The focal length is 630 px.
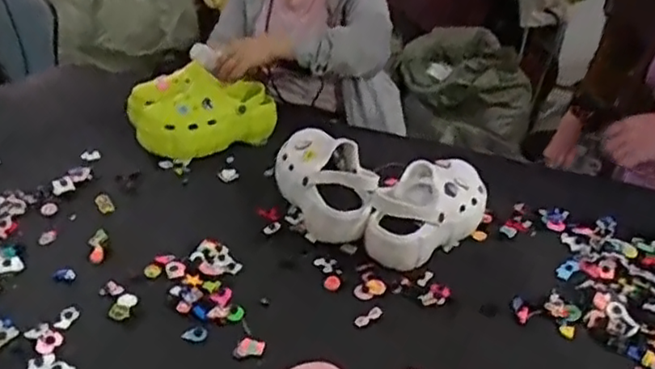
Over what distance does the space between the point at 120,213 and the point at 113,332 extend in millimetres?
251

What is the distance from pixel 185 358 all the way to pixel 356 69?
76.8cm

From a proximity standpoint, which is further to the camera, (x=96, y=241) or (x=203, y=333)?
(x=96, y=241)

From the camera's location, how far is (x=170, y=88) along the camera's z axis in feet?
3.72

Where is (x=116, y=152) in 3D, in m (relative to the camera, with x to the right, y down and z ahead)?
(-0.368, -0.056, 1.105)

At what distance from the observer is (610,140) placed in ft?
3.55

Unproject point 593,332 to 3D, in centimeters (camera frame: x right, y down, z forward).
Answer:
(35.0, 19.4, 83.5)

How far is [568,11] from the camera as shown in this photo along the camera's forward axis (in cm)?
271.7

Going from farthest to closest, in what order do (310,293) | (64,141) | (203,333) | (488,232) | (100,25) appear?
1. (100,25)
2. (64,141)
3. (488,232)
4. (310,293)
5. (203,333)

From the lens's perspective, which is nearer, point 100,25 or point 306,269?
point 306,269

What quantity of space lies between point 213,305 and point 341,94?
2.362ft

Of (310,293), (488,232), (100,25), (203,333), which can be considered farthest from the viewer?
(100,25)

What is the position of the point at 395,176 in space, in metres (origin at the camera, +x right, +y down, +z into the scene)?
(0.115, -0.015, 1.085)

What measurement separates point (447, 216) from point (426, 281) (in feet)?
0.32

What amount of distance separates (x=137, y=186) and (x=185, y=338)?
34.9cm

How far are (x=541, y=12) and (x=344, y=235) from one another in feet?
6.81

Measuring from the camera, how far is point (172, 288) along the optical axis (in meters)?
0.83

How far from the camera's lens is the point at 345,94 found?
1.42 meters

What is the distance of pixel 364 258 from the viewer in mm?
922

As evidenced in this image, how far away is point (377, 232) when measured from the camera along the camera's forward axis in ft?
2.94

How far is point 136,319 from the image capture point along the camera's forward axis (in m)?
0.79

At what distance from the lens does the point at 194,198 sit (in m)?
1.02

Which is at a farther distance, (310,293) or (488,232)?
(488,232)
